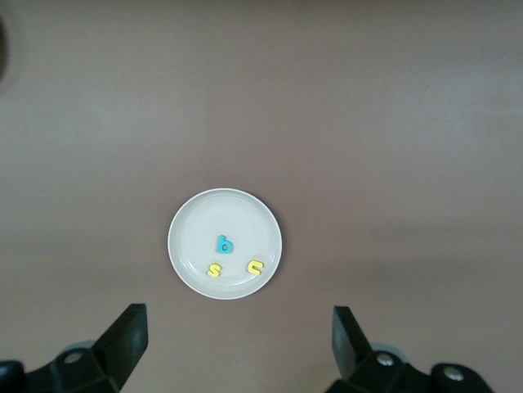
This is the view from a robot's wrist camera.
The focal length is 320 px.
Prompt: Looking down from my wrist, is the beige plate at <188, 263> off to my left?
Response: Yes.

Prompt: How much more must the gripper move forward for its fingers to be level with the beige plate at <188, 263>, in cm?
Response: 40.0 cm.

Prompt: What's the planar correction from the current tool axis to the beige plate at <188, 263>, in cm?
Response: Left 12.2 cm / down 10.5 cm.

